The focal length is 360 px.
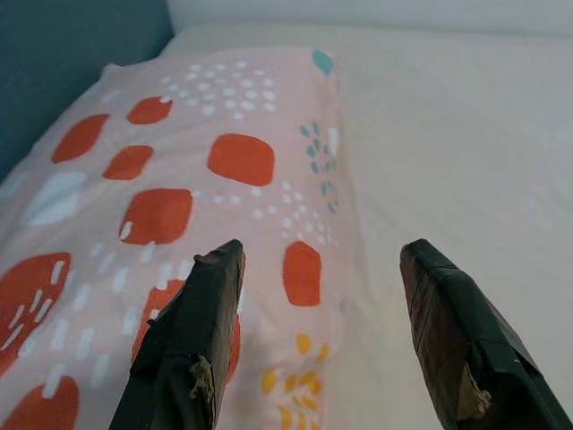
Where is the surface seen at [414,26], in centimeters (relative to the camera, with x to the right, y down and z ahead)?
(28.6, -41.5, 80.3)

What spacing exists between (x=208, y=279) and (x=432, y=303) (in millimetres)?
52

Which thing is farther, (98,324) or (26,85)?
(26,85)

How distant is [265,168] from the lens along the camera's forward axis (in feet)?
1.002

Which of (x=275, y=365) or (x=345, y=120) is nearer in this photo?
(x=275, y=365)

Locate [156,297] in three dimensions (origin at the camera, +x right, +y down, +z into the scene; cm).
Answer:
(-8.1, 5.3, 22.0)

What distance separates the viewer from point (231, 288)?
89mm

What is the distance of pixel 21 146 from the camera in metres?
0.396

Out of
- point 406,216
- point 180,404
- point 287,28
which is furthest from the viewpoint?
point 287,28

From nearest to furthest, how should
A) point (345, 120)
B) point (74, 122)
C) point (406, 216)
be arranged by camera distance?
point (74, 122), point (406, 216), point (345, 120)

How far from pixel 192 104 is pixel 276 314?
0.219 metres

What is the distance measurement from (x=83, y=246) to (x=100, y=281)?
3.4 centimetres

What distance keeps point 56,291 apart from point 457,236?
1.309ft

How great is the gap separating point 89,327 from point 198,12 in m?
0.801

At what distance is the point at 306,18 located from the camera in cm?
81.1

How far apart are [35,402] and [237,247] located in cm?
16.6

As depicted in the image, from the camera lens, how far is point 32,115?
1.352ft

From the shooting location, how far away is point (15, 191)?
0.970 ft

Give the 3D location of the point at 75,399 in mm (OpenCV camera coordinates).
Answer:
(-111, 99, 187)

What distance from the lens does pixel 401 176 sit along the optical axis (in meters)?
0.489

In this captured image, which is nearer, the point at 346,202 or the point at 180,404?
the point at 180,404

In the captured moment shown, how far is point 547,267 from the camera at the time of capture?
39.2cm

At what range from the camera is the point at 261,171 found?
30.2 centimetres
